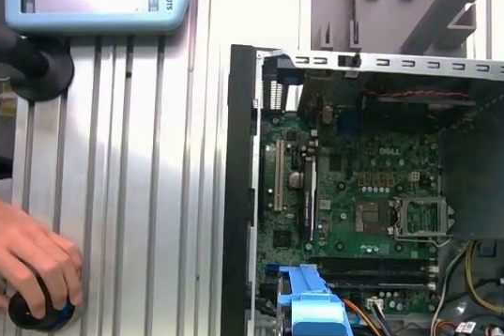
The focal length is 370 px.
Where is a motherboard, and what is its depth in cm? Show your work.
Pixel: (351, 203)
Endpoints: (350, 296), (356, 113)
Apparent span = sqrt((356 - 350)^2 + (296 - 113)^2) = 183 px
Physical span ≈ 21.7 cm
Distance = focal length * physical span / apparent span = 370 * 21.7 / 183 = 43.9 cm
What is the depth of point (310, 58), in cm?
31.0
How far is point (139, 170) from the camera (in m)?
0.473
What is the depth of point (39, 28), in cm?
44.9
